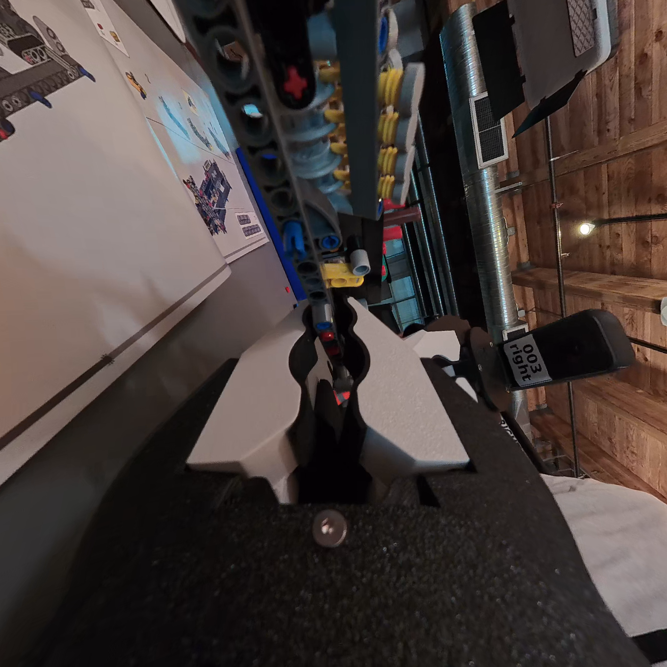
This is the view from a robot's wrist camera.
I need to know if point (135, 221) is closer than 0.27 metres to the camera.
yes
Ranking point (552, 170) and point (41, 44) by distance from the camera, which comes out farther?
point (552, 170)
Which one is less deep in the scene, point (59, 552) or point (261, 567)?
point (261, 567)
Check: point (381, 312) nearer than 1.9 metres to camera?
no
